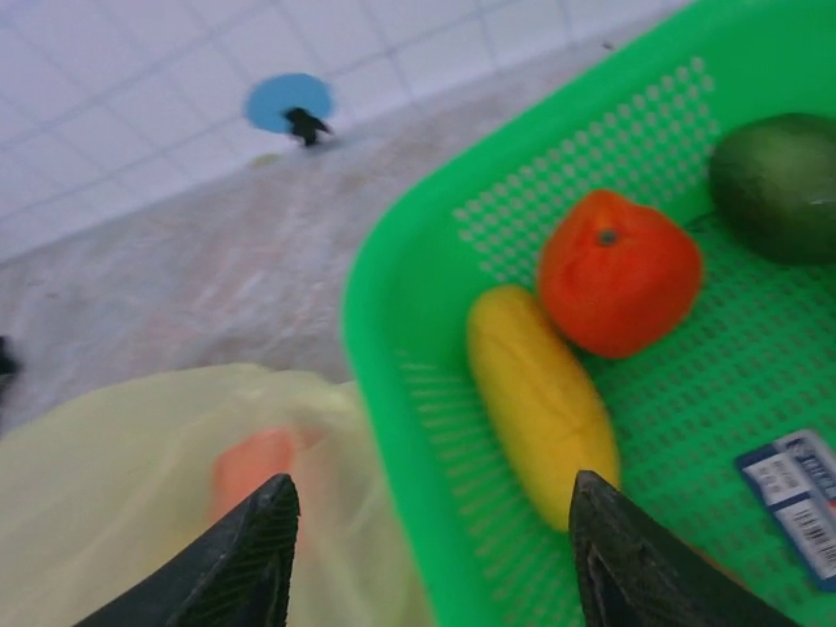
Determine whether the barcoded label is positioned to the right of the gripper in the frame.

Yes

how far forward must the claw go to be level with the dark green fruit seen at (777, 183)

Roughly 14.6 cm

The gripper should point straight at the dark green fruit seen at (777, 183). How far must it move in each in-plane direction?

14.5 cm to the right and 2.9 cm up

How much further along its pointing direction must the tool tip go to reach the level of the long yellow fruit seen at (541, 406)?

Roughly 10.9 cm

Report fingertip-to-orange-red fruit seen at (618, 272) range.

Roughly 15.2 cm

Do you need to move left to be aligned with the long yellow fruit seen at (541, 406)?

No

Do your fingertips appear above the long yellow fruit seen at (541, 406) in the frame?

No

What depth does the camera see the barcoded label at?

Roughly 20.4 cm

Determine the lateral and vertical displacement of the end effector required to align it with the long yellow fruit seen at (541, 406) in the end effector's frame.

4.7 cm to the right and 5.8 cm down

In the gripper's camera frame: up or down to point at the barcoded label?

Down

